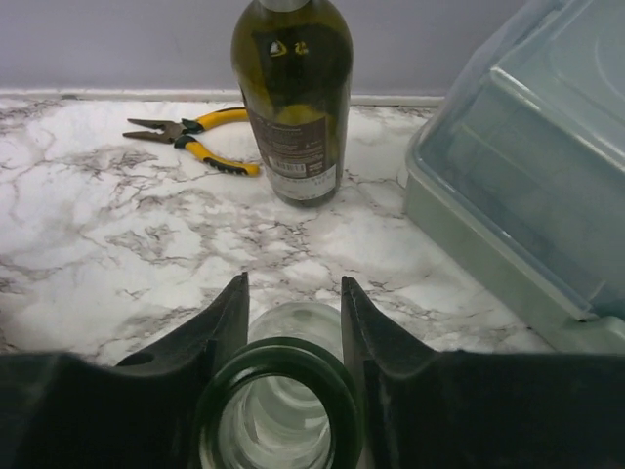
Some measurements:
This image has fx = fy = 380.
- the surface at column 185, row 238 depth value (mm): 388
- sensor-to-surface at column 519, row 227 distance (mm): 258
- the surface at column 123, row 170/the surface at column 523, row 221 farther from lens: surface at column 123, row 170
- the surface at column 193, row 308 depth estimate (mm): 368
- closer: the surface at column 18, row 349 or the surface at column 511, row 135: surface at column 511, row 135
